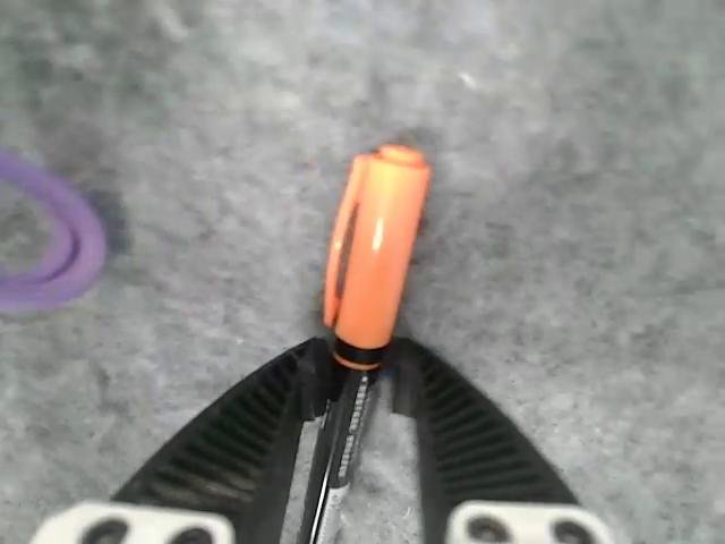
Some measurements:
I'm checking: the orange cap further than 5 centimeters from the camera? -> Yes
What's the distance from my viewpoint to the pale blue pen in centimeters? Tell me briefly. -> I can't see the pale blue pen here.
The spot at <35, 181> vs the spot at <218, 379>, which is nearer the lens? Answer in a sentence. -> When the spot at <35, 181> and the spot at <218, 379> are compared by distance to the camera, the closer is the spot at <35, 181>.
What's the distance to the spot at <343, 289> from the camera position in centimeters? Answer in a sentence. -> The distance between the lens and the spot at <343, 289> is 13.3 centimeters.
